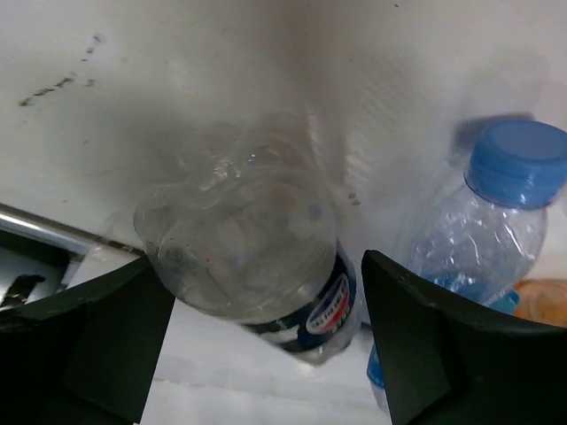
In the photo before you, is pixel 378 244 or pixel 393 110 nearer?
pixel 393 110

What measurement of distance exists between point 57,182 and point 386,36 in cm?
13.5

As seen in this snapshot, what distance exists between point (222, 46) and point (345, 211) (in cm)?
9.2

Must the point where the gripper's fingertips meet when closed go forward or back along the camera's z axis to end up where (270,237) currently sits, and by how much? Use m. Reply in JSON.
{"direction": "back", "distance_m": 0.034}

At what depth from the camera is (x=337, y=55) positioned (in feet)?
0.377

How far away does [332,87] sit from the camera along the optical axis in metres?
0.122

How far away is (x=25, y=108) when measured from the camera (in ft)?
0.382

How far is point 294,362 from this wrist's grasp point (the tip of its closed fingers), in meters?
0.169

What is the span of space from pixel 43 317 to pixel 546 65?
6.74 inches

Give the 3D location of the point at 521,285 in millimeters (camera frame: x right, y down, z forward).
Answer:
(160, 47, 232)

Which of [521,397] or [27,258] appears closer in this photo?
[521,397]

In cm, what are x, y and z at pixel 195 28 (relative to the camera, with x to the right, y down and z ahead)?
(-2.7, -5.7, 10.5)

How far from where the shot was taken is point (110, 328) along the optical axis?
0.303ft

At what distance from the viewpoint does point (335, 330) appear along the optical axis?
14.2cm

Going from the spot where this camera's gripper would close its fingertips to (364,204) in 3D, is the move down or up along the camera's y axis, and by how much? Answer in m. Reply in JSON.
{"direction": "up", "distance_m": 0.022}

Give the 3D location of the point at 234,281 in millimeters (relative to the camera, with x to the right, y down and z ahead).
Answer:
(-16, 21, 113)

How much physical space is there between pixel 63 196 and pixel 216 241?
0.078 metres

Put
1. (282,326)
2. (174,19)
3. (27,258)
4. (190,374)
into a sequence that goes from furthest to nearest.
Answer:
(190,374)
(27,258)
(282,326)
(174,19)

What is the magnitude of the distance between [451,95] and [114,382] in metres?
0.147

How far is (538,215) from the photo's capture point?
18.4cm

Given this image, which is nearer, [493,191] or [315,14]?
[315,14]

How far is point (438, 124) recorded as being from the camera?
0.452 feet

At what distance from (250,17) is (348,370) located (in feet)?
0.953

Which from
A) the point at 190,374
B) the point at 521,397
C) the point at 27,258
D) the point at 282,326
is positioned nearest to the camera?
the point at 521,397

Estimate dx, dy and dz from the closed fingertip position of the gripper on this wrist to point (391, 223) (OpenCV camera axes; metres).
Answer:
(0.061, -0.013, 0.027)

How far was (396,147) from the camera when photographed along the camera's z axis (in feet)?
0.471

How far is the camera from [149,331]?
0.118 metres
